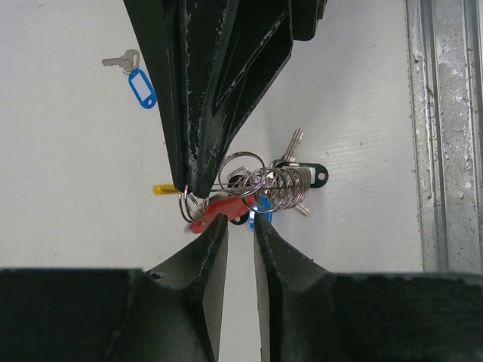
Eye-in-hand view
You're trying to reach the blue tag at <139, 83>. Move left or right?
left
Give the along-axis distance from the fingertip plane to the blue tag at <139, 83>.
212 millimeters
